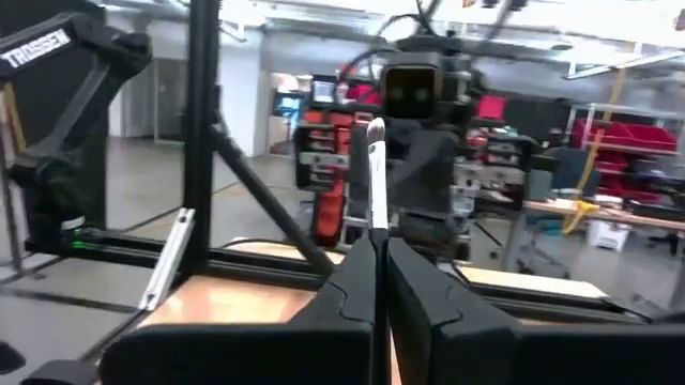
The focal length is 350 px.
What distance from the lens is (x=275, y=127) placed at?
193.39 inches

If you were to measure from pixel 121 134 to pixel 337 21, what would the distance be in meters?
3.547

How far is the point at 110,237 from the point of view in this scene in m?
0.590

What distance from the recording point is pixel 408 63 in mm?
263

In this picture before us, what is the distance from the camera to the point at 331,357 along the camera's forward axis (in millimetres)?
35

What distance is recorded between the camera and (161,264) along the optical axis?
0.479 m

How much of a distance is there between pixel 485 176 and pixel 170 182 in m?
4.467

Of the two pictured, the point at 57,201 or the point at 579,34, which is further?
the point at 579,34

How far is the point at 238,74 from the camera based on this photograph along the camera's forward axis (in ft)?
15.845

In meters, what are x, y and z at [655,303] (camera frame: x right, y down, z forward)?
(2.307, 0.810, 2.541)

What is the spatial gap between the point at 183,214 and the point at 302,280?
0.206 metres

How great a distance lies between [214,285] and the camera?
0.523 m

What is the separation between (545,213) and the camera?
2.013m

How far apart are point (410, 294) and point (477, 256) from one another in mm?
3289

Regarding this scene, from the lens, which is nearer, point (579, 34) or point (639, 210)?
point (639, 210)

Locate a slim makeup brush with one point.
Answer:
(376, 176)

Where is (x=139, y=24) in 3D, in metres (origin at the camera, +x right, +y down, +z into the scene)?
(-2.782, -2.316, 4.676)

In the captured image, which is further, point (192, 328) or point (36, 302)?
point (36, 302)
